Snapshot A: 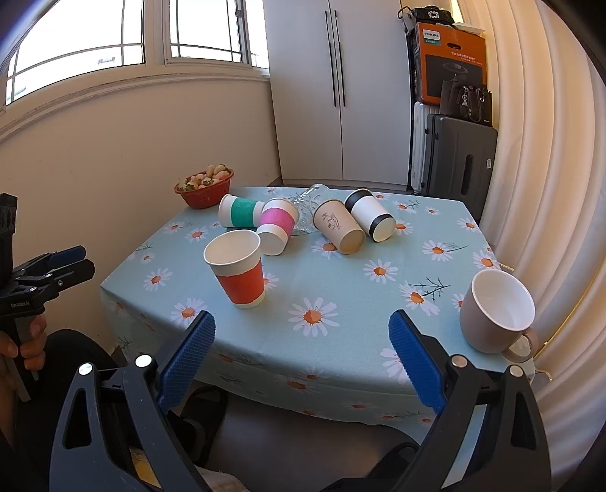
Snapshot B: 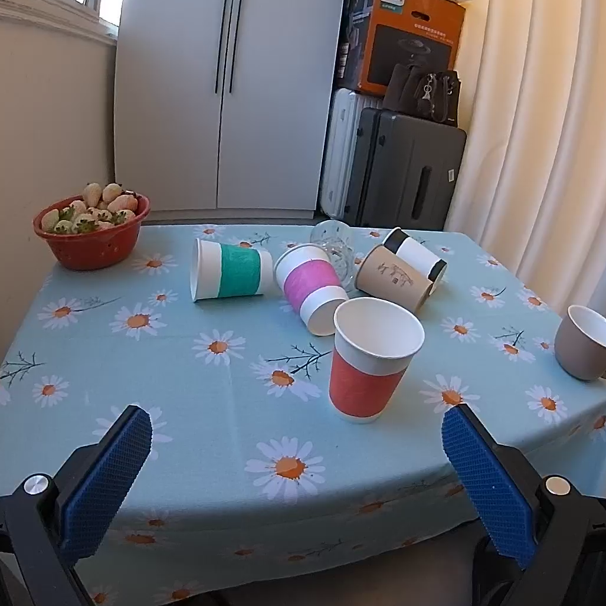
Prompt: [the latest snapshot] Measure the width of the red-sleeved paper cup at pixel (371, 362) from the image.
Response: That'd be about 5.9 cm.

